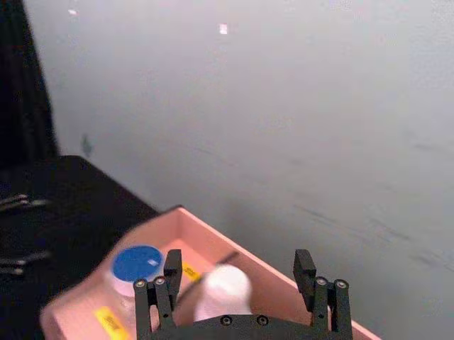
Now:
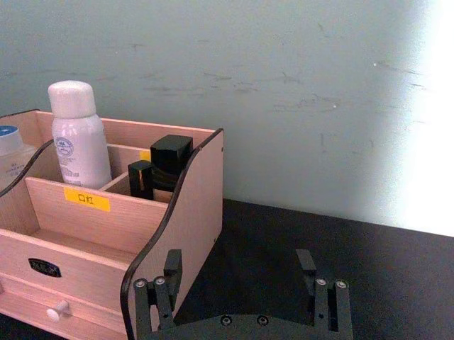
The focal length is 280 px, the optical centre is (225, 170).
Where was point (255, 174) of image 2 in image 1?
out of view
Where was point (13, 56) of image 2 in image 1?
[171, 127]
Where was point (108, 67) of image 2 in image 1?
[258, 169]
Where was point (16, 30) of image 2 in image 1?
[180, 108]
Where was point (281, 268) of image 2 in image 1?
out of view
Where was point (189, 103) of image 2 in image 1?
[343, 240]
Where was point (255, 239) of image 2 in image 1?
out of view
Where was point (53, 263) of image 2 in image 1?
out of view
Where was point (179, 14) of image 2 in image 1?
[362, 149]
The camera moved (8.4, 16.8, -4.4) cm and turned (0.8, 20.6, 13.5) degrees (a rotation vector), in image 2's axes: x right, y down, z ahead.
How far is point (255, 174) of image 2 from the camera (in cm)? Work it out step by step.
In image 1: out of view, so can't triangulate
Depth ≈ 42.7 cm
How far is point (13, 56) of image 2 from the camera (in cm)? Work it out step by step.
In image 1: (171, 127)
Lens distortion: small
Corrected for the turn = (171, 127) rotated by (-0.8, -20.6, -13.5) degrees = (44, 154)
Disparity in y = 154 - 56 = 98 px
Pixels from centre = 154 - 170 = -16 px
Depth = (focal length × move down - pixels from centre × move ahead) / disparity = (280 × 16.8 - (-16) × (-4.4)) / 98 = (4704 - 70.4) / 98 = 4633.6 / 98 = 47.3 cm
